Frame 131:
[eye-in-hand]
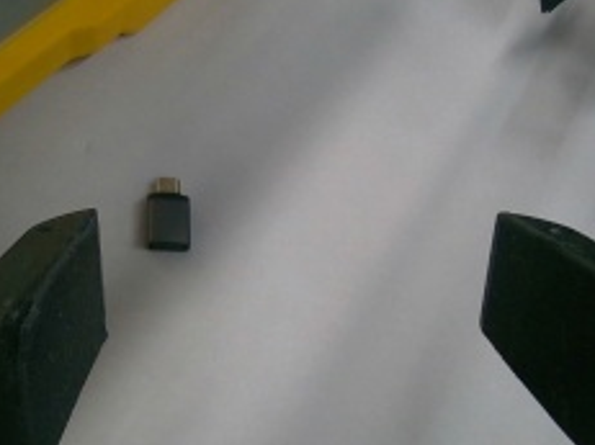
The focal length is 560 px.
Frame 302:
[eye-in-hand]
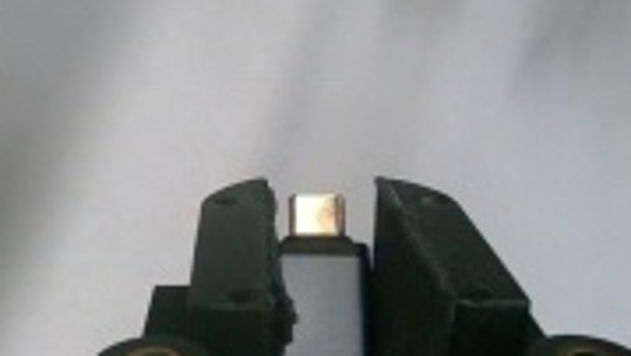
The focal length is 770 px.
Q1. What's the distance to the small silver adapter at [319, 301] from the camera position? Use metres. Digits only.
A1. 0.105

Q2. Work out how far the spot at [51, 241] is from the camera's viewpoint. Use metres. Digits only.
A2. 0.186

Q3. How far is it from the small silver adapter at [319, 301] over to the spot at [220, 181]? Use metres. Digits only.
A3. 0.109

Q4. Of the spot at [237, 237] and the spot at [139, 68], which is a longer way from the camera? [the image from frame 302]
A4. spot at [139, 68]

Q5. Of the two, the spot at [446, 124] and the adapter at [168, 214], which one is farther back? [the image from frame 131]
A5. spot at [446, 124]

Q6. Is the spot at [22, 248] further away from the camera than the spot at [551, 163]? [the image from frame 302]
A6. no

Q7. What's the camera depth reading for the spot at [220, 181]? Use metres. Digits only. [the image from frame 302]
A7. 0.210

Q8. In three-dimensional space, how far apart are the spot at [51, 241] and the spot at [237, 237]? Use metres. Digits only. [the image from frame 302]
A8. 0.109

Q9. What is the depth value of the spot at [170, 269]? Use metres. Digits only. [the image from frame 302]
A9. 0.194

